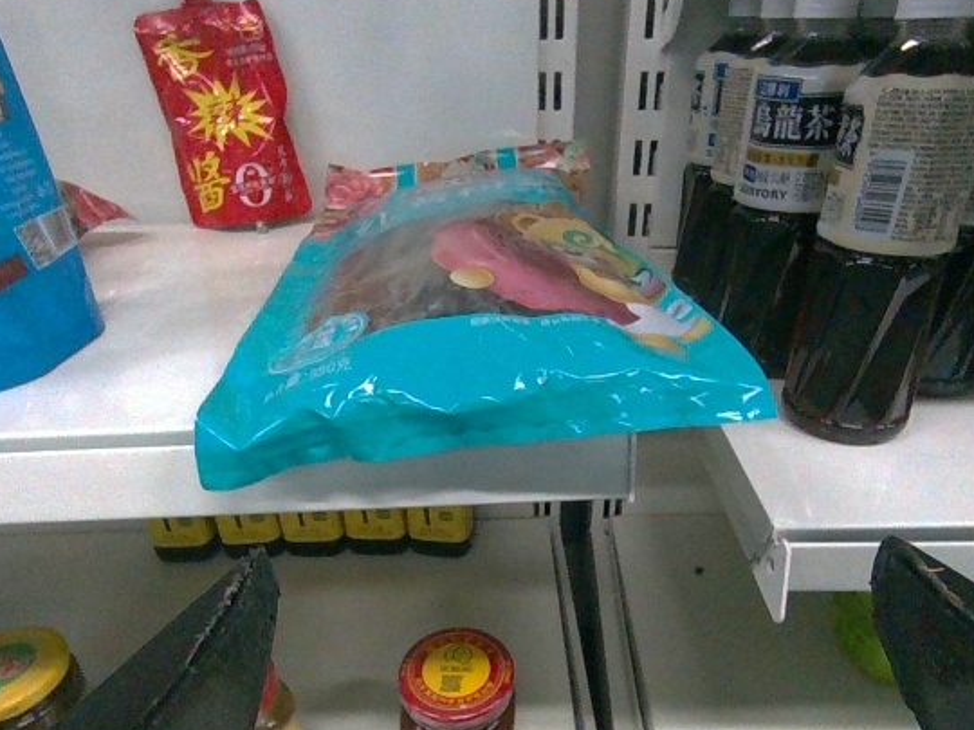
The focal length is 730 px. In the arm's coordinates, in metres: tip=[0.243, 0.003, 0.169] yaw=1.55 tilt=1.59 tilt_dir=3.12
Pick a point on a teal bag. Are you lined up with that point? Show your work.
Teal bag: pixel (489, 334)
Spot straight below the gripper: below the picture
Error right in the picture ≈ -0.015 m
Error up in the picture ≈ 0.175 m
Picture right, in the arm's axes = (cos(yaw), sin(yaw)) = (cos(1.55), sin(1.55)) = (0.021, 1.000)
Picture up, in the arm's axes = (-sin(yaw), cos(yaw)) = (-1.000, 0.021)
Move = error right * picture right + error up * picture up = -0.015 * (0.021, 1.000) + 0.175 * (-1.000, 0.021) = (-0.175, -0.011) m
New position = tip + move = (0.243, 0.003) + (-0.175, -0.011) = (0.068, -0.008) m
Distance to move = sqrt((-0.175)^2 + (-0.011)^2) = 0.175 m
Lined up (within 0.02 m)? 0.175 >= 0.02, so no
